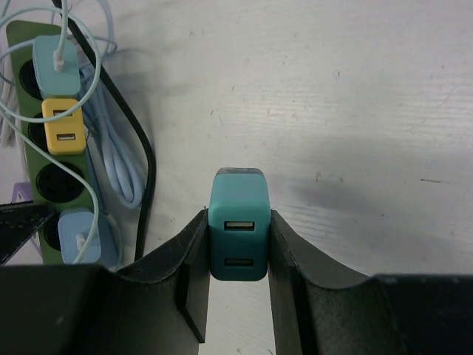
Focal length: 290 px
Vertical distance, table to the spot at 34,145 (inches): 3.3
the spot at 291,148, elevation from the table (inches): 0.0
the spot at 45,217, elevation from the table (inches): 3.0
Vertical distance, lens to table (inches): 7.3
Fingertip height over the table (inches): 2.5
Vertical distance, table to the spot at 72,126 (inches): 2.7
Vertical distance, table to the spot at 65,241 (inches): 2.9
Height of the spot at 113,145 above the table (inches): 0.9
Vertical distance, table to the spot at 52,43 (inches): 3.0
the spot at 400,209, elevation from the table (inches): 0.0
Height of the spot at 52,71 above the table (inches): 3.1
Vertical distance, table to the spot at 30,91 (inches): 3.2
